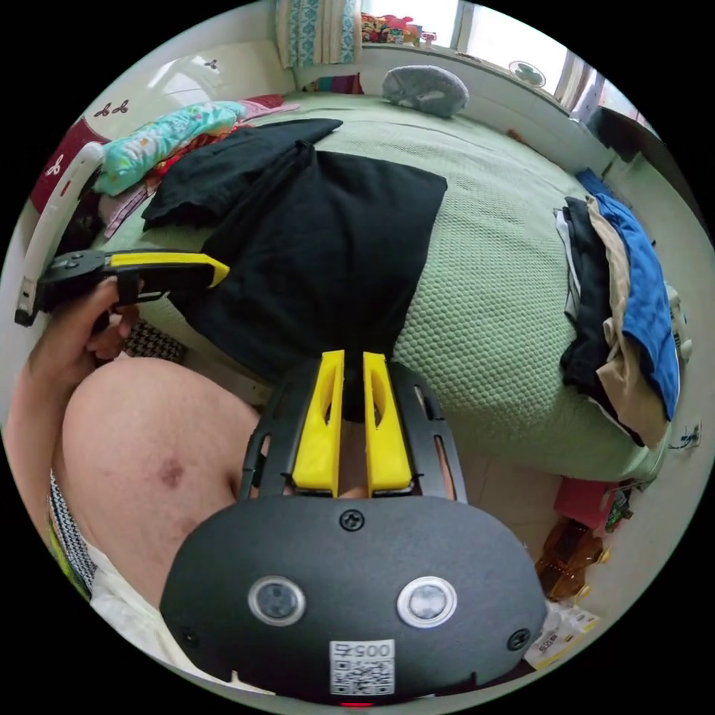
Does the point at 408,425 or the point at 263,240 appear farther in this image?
the point at 263,240

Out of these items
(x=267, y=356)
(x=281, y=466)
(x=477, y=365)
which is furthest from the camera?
(x=267, y=356)

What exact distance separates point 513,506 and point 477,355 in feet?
2.788

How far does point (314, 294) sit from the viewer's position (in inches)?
7.83

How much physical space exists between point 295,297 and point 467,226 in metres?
0.256

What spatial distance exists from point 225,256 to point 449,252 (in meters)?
0.284

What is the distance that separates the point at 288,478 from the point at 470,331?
204mm

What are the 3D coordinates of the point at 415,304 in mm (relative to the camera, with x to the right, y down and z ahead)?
(55, -58, 201)

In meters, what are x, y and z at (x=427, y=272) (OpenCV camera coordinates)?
(0.074, -0.099, 0.209)

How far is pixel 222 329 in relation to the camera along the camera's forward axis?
0.221m

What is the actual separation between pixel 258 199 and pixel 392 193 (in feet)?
0.611

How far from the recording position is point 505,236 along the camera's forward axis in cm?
23.2

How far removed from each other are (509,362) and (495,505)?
0.775 m

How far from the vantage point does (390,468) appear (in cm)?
6.4

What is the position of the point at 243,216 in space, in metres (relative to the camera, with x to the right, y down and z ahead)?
(-0.154, -0.192, 0.209)

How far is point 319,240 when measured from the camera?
0.205 m

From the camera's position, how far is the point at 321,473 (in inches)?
2.44

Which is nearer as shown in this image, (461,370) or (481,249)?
(461,370)

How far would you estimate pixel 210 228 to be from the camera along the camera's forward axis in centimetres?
23.4

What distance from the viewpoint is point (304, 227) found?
20.9 centimetres

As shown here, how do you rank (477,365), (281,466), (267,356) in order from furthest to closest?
(267,356) → (477,365) → (281,466)

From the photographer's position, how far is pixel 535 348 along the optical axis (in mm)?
184

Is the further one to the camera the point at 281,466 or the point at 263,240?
the point at 263,240
